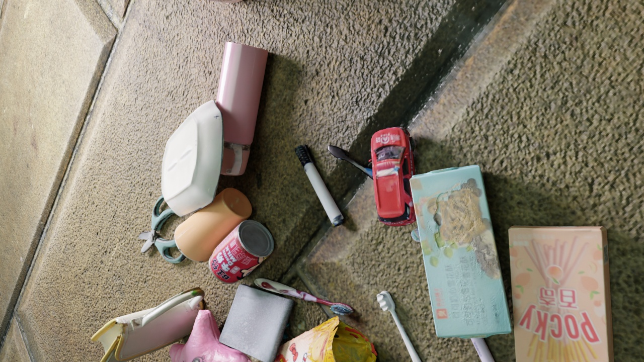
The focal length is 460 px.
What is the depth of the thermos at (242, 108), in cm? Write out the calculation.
Edges: (247, 45), (224, 175)
Physical span across the line of sight ≈ 20.2 cm
Apparent span = sqrt((247 - 224)^2 + (175 - 45)^2) = 132 px
Depth = focal length * physical span / apparent span = 460 * 20.2 / 132 = 70.4 cm
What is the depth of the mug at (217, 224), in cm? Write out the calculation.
Edges: (182, 253), (243, 193)
Physical span across the line of sight ≈ 13.9 cm
Apparent span = sqrt((243 - 182)^2 + (253 - 193)^2) = 86 px
Depth = focal length * physical span / apparent span = 460 * 13.9 / 86 = 74.3 cm
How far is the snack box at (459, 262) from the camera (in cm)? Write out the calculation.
Edges: (444, 168), (475, 338)
Physical span across the line of sight ≈ 18.4 cm
Apparent span = sqrt((475 - 444)^2 + (338 - 168)^2) = 173 px
Depth = focal length * physical span / apparent span = 460 * 18.4 / 173 = 48.9 cm
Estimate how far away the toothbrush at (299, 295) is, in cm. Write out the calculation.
Edges: (254, 281), (353, 313)
Physical span across the line of sight ≈ 15.3 cm
Apparent span = sqrt((353 - 254)^2 + (313 - 281)^2) = 104 px
Depth = focal length * physical span / apparent span = 460 * 15.3 / 104 = 67.7 cm
